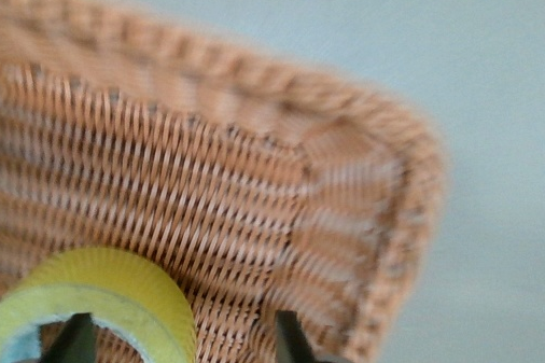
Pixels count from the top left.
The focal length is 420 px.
> What's the remaining forward stroke to the wide yellow basket @ (44,120) in inches?
2.5 inches.
> Estimate the sideways and vertical offset of the wide yellow basket @ (44,120) from the gripper's line of sight. Report lengths in inches.
3.0 inches to the left, then 3.2 inches up.
